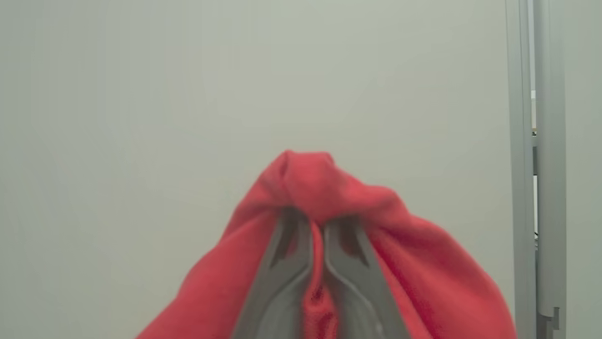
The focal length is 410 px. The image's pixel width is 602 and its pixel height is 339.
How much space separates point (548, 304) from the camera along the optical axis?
0.571 m

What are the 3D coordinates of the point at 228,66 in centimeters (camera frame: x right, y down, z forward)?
(-11.2, -16.0, 64.4)

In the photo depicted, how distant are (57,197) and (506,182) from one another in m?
0.722

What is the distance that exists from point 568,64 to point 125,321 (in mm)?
795

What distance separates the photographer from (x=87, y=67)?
27.14 inches

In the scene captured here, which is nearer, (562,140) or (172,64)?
(562,140)

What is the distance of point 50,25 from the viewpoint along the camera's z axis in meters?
0.700

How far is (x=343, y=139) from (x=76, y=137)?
1.462 ft

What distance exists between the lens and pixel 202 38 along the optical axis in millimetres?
651

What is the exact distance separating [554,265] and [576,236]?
5.3cm

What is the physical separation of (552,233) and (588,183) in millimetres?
87

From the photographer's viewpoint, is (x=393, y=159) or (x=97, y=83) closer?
(x=393, y=159)

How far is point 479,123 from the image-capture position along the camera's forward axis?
576 mm

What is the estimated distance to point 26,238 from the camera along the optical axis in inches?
28.51

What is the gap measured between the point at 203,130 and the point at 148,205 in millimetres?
154

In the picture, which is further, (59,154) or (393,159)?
(59,154)

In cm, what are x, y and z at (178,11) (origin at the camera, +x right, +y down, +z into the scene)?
(-19.3, -24.9, 65.7)

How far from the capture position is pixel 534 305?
0.574m

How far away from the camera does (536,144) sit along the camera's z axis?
0.573 meters

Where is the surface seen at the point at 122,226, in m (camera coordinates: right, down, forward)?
(-0.292, 0.094, 0.686)

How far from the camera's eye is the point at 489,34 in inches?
22.46
